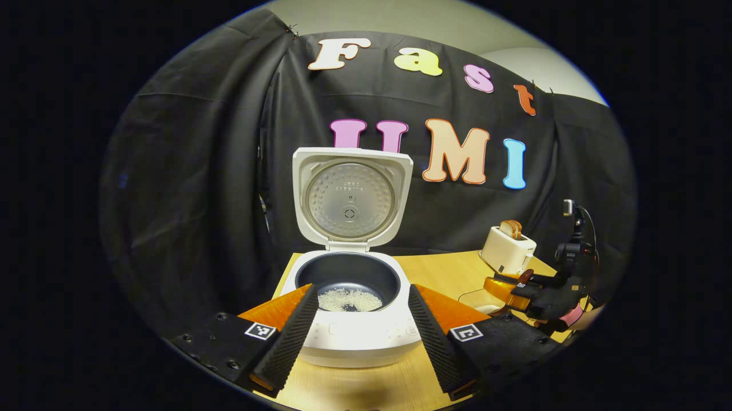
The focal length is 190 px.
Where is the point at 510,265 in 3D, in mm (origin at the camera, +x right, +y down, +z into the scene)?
(545, 242, 492)

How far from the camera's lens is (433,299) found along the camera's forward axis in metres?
0.113

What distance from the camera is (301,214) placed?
0.370 m

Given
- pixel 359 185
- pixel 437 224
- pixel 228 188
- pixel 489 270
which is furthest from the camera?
pixel 437 224

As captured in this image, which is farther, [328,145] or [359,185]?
[328,145]

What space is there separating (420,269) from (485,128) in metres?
0.815

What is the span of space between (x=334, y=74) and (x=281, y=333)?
941mm

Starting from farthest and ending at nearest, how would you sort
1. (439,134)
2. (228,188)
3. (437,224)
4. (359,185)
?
(437,224)
(439,134)
(228,188)
(359,185)

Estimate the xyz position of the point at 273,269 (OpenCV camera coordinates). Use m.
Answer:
(-0.429, 0.322, 0.726)

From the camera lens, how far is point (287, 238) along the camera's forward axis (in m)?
0.711

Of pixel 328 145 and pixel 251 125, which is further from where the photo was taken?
pixel 328 145

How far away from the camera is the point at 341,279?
414mm

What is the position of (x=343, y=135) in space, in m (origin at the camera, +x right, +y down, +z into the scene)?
(-0.094, -0.353, 0.714)

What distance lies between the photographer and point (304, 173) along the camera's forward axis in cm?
33.4

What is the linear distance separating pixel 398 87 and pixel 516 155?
731mm

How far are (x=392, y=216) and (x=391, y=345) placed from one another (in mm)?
293

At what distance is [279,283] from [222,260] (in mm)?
274

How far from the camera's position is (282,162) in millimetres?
639

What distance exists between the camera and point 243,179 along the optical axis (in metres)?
0.544

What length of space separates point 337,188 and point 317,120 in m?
0.517

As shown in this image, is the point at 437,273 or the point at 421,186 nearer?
the point at 437,273

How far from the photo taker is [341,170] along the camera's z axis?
1.118 ft

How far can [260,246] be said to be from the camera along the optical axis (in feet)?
2.179
